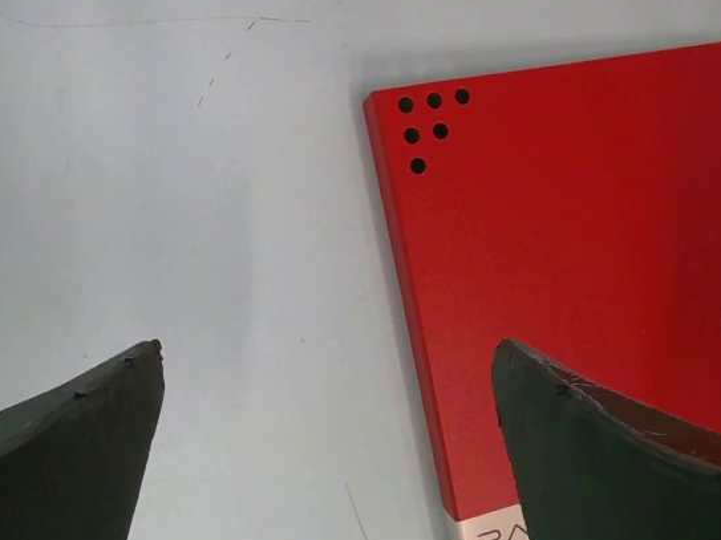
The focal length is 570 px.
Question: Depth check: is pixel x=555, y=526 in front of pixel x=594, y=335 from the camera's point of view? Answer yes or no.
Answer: yes

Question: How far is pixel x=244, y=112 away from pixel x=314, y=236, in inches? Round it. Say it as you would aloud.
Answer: three inches

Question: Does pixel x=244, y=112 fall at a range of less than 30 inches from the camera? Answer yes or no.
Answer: yes

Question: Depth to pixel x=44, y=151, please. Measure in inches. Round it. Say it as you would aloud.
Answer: ten inches

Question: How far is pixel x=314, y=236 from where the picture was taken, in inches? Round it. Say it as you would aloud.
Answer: eleven inches

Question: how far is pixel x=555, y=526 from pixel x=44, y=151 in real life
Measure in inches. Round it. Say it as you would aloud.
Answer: ten inches

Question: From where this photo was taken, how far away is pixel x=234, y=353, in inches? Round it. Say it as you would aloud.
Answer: eleven inches

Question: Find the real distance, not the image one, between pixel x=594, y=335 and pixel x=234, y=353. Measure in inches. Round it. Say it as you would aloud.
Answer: seven inches

